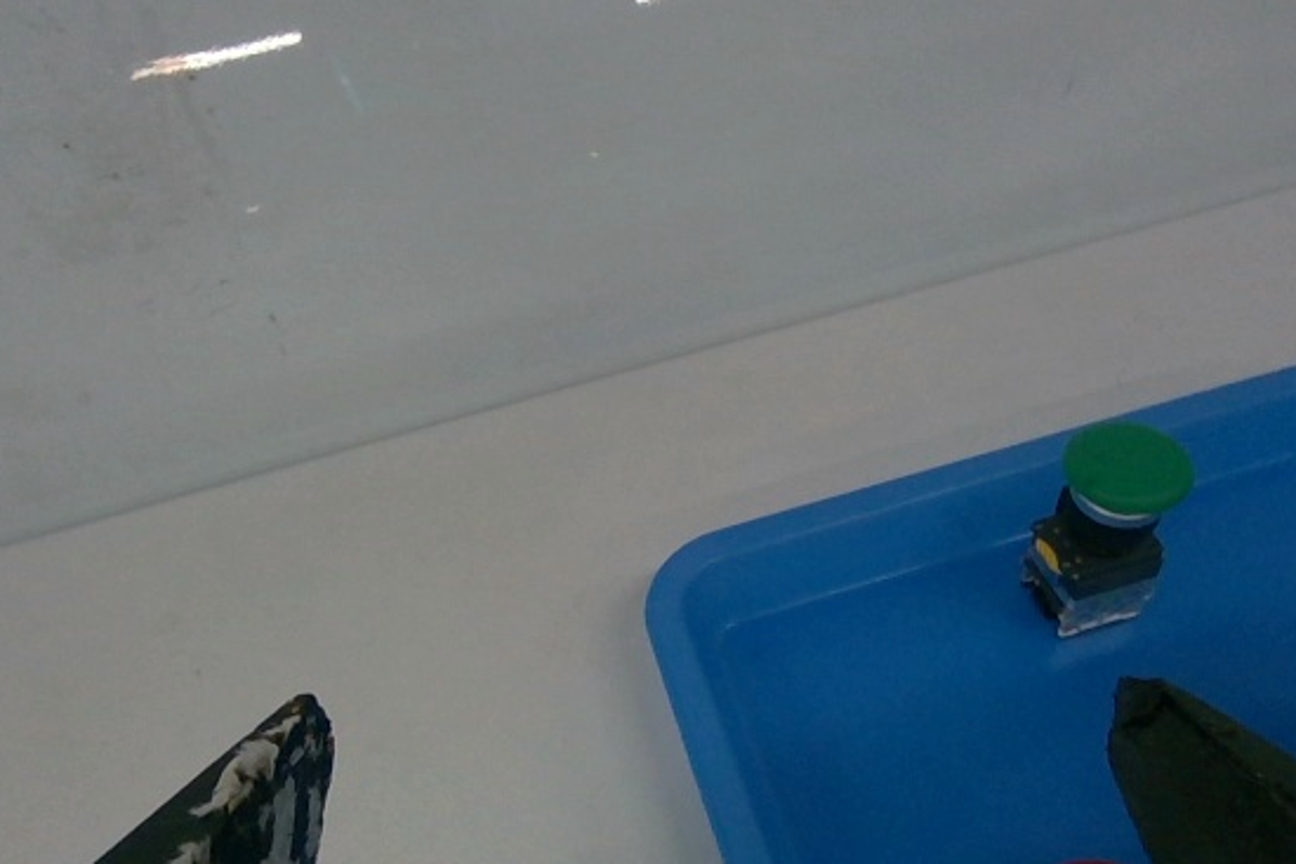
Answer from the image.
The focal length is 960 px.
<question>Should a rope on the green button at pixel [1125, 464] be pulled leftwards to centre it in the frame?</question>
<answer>yes</answer>
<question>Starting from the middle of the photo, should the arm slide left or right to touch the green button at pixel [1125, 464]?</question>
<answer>right</answer>
